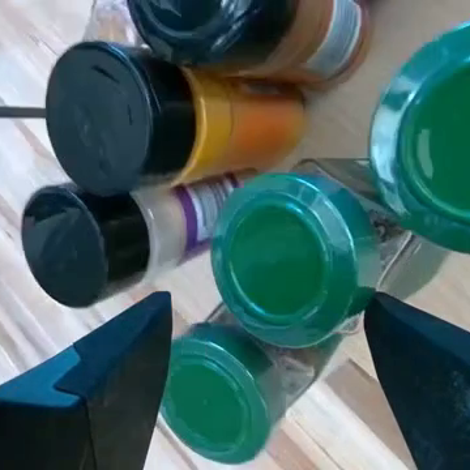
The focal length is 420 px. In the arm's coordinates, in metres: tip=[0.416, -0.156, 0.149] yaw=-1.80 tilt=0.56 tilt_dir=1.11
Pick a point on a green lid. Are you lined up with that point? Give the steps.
Green lid: pixel (291, 261)
Where the gripper would land: (272, 307)
Gap right in the image ~ 0.007 m
Gap up in the image ~ 0.014 m
Image right, in the arm's axes = (cos(yaw), sin(yaw)) = (cos(-1.80), sin(-1.80)) = (-0.227, -0.974)
Image up, in the arm's axes = (-sin(yaw), cos(yaw)) = (0.974, -0.227)
Move = gap right * image right + gap up * image up = 0.007 * (-0.227, -0.974) + 0.014 * (0.974, -0.227) = (0.012, -0.010) m
Goal = tip + move = (0.416, -0.156) + (0.012, -0.010) = (0.428, -0.166) m
Length of the move = sqrt(0.012**2 + (-0.010)**2) = 0.016 m
Lined up (within 0.02 m)? 0.016 < 0.02, so yes
